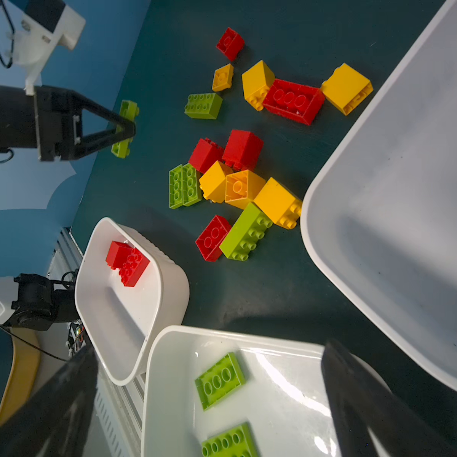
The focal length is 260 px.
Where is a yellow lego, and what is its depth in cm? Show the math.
Pixel: (347, 86)
Edge pixels: (333, 73), (360, 102)
Size in the image = √((360 − 333)² + (102 − 73)²) = 40 px
Physical size ≈ 4.0 cm
Distance from the camera = focal length × physical size / size in the image = 260 × 4.0 / 40 = 26.0 cm
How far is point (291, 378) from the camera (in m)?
0.24
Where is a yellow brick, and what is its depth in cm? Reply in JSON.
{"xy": [259, 78], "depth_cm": 31.9}
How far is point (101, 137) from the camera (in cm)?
30.0
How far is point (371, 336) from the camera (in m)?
0.21
